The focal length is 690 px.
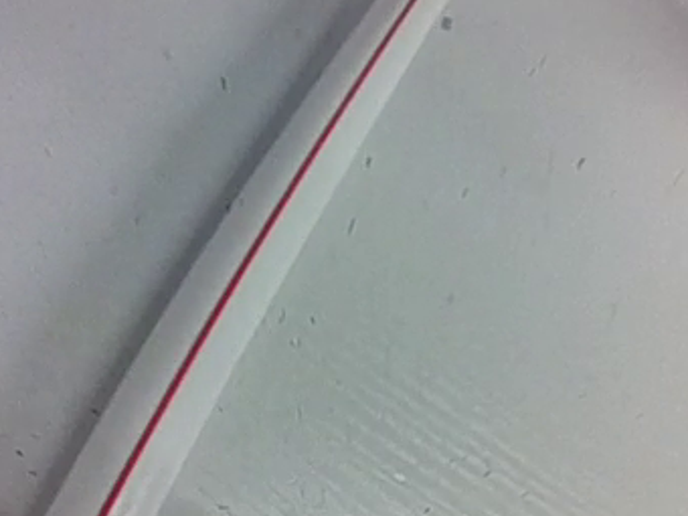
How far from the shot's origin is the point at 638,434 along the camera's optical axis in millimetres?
258

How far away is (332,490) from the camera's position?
0.21 metres

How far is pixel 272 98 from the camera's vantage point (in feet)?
0.84

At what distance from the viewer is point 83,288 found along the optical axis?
202 mm

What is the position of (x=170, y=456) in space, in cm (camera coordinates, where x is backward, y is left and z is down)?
(-19.2, 5.1, 5.8)

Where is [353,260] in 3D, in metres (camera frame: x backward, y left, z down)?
(-0.240, -0.003, 0.001)

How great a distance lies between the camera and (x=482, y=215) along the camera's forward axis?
270 millimetres

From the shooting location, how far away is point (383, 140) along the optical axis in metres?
0.27

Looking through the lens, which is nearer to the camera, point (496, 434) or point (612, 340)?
point (496, 434)

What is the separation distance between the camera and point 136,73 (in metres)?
0.24

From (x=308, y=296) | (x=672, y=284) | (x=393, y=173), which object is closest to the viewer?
(x=308, y=296)

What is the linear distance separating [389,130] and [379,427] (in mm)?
117

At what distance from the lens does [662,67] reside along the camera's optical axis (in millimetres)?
368

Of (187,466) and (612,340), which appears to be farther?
(612,340)

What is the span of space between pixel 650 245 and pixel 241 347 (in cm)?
20.0

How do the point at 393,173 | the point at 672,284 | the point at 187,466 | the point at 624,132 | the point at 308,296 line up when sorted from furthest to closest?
the point at 624,132, the point at 672,284, the point at 393,173, the point at 308,296, the point at 187,466

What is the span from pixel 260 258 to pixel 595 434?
5.69 inches

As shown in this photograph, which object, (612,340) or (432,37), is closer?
(612,340)

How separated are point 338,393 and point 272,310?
1.35 inches

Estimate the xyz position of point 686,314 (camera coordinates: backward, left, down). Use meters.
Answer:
(-0.295, -0.160, 0.027)

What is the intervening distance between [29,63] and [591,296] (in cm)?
23.9

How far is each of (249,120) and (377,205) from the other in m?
0.06

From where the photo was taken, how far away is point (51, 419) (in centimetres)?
18.4
